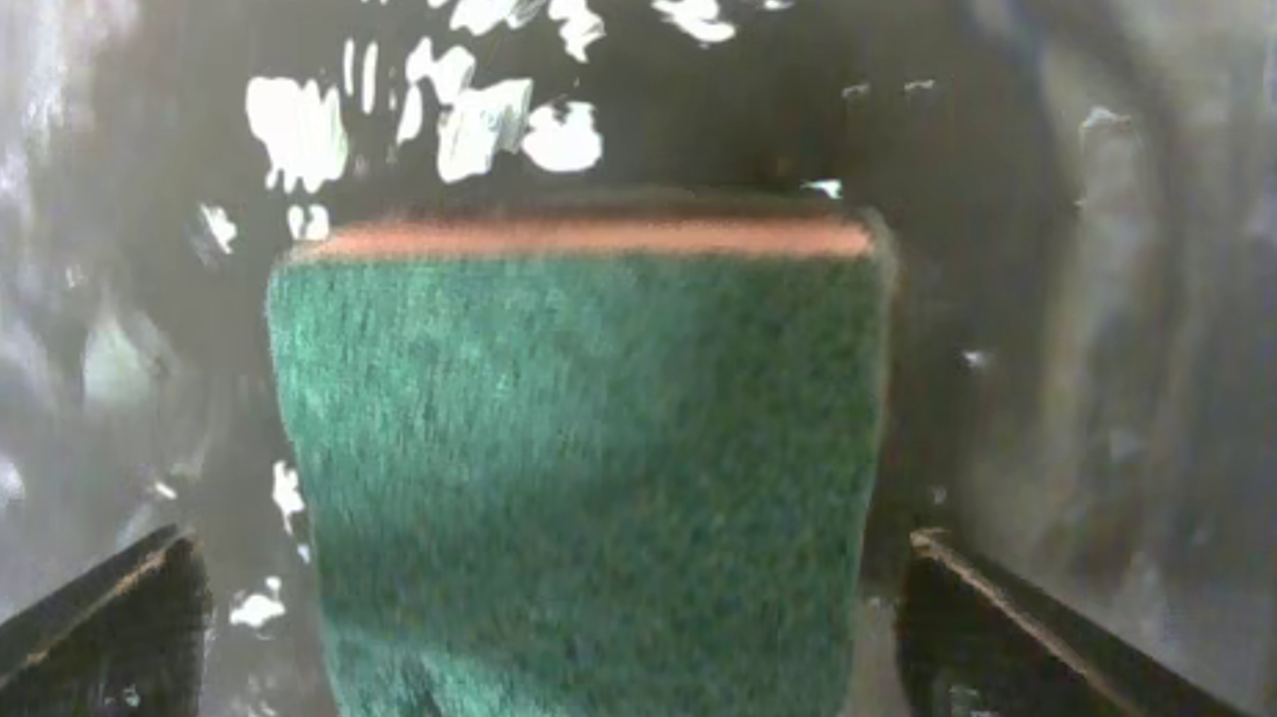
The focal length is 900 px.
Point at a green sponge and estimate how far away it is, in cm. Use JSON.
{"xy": [586, 390], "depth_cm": 7.6}
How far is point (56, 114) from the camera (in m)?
0.113
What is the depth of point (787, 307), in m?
0.072
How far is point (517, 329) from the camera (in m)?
0.077
